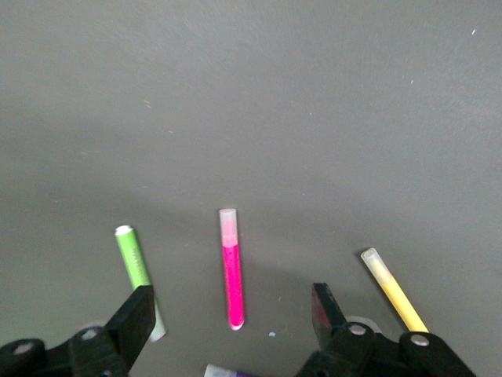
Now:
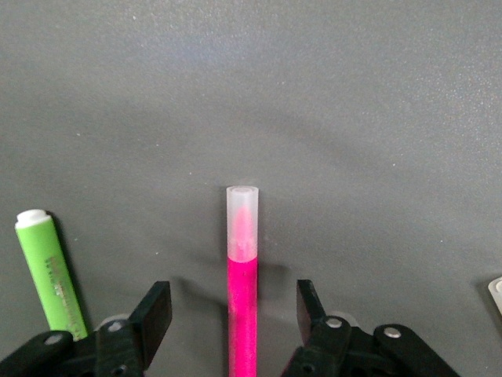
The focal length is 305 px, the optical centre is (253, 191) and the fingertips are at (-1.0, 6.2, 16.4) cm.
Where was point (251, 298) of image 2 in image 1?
[235, 266]
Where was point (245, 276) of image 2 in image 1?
[232, 253]
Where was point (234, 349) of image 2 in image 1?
[230, 305]
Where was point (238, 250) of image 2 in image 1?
[226, 241]
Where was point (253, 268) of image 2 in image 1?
[236, 249]
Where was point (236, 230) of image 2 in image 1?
[225, 231]
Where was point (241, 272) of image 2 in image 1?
[230, 251]
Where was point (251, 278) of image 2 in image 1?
[235, 255]
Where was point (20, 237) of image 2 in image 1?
[119, 239]
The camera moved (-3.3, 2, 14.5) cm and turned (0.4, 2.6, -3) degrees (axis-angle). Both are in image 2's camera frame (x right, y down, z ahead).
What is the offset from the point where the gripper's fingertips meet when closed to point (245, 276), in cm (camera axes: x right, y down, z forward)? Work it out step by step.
In image 1: (232, 253)
Lens distortion: small
With the camera's turn undone = (232, 253) rotated by (-0.4, -2.6, 3) degrees = (215, 254)
Parallax in x = 215 − 245 = -30 px
Pixels from centre = 215 − 253 = -38 px
Depth = (focal length × move right − pixels from centre × move ahead) ÷ parallax = (305 × (-3.3) − (-38) × 14.5) ÷ (-30) = (-1006.5 − (-551)) ÷ (-30) = -455.5 ÷ (-30) = 15.2 cm
Right of the camera = (x − centre x) × depth ÷ focal length = (245 − 253) × 15.2 ÷ 305 = -0.4 cm
Down from the camera = (y − centre y) × depth ÷ focal length = (276 − 191) × 15.2 ÷ 305 = 4.2 cm
Offset = (right, down, depth) − fingertips = (-0.4, 4.2, 15.2) − (-1.0, 6.2, 16.4) = (0.6, -2.0, -1.2) cm
If I closed now, would that point be between the fingertips? no
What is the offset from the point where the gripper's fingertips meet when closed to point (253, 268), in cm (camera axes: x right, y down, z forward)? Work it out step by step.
In image 1: (236, 249)
Lens distortion: small
With the camera's turn undone = (236, 249) rotated by (-0.4, -2.6, 3) degrees = (219, 250)
Parallax in x = 219 − 253 = -34 px
Pixels from centre = 219 − 253 = -34 px
Depth = (focal length × move right − pixels from centre × move ahead) ÷ parallax = (305 × (-3.3) − (-34) × 14.5) ÷ (-34) = (-1006.5 − (-493)) ÷ (-34) = -513.5 ÷ (-34) = 15.1 cm
Right of the camera = (x − centre x) × depth ÷ focal length = (253 − 253) × 15.1 ÷ 305 = 0.0 cm
Down from the camera = (y − centre y) × depth ÷ focal length = (268 − 191) × 15.1 ÷ 305 = 3.8 cm
Offset = (right, down, depth) − fingertips = (0.0, 3.8, 15.1) − (-1.0, 6.2, 16.4) = (1.0, -2.4, -1.3) cm
If I closed now, would that point be between the fingertips? no
